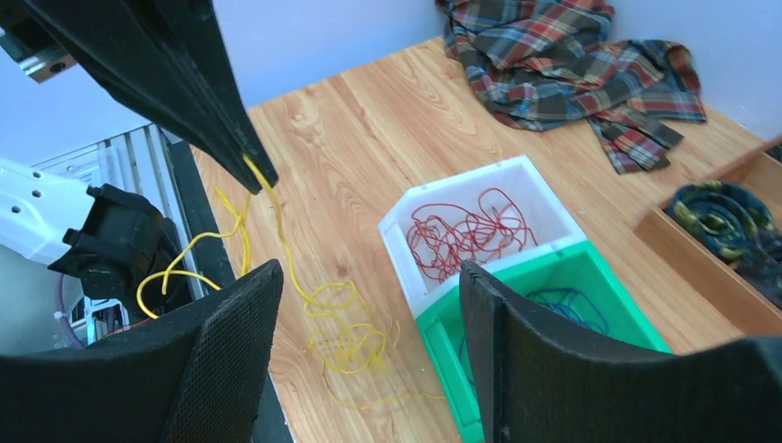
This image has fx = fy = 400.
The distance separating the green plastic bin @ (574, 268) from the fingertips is 30.5 centimeters.
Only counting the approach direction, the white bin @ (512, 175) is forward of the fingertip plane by 24.5 centimeters.
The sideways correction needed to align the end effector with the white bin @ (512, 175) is 14.6 centimeters to the right.
